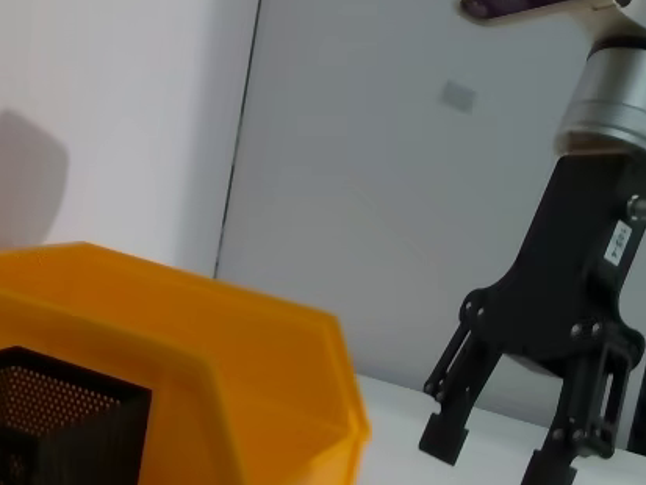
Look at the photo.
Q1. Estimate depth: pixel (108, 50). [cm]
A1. Approximately 63.4 centimetres.

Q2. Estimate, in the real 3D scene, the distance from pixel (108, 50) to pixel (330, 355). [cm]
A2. I get 26.4 centimetres.

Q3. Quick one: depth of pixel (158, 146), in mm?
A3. It's about 726 millimetres away.

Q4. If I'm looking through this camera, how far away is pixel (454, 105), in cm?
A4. Roughly 80.7 centimetres from the viewpoint.

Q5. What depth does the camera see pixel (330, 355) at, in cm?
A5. 52.0 centimetres.

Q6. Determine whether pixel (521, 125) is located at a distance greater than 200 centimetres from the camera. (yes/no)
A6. No

